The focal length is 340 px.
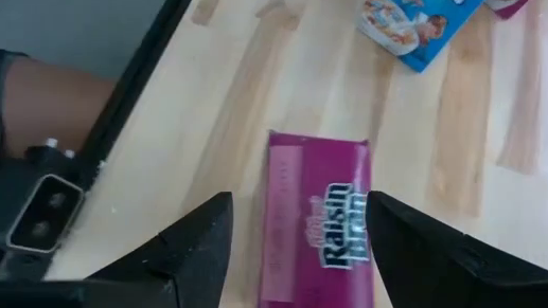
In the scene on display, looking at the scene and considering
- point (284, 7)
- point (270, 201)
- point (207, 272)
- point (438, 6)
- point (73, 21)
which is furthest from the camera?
point (73, 21)

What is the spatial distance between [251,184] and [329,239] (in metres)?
0.137

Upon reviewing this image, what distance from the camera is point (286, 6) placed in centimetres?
30.9

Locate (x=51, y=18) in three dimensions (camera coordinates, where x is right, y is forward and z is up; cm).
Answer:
(-77.9, 119.5, 47.5)

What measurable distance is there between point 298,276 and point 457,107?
240 millimetres

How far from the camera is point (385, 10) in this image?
270 mm

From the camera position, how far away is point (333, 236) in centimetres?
11.8

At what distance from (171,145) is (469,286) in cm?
22.6

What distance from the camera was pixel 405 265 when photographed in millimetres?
83

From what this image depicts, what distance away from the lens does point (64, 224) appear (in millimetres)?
216

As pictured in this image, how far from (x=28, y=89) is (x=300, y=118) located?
0.433 metres

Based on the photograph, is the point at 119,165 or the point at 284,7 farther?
the point at 284,7

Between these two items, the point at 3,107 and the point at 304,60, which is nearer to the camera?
the point at 304,60

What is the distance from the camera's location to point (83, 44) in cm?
116.4

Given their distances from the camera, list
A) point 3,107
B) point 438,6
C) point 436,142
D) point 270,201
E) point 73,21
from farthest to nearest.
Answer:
point 73,21 → point 3,107 → point 436,142 → point 438,6 → point 270,201

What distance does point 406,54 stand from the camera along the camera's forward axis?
11.30 inches

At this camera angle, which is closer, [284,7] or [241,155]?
[241,155]

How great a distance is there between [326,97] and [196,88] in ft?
0.343

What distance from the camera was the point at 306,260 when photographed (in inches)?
4.54

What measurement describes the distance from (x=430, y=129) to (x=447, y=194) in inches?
2.11

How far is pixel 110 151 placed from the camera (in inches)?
9.83

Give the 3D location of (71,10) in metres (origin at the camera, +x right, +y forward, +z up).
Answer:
(-0.721, 1.216, 0.514)

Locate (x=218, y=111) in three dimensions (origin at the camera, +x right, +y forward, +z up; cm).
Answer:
(-4.3, 26.8, 3.3)
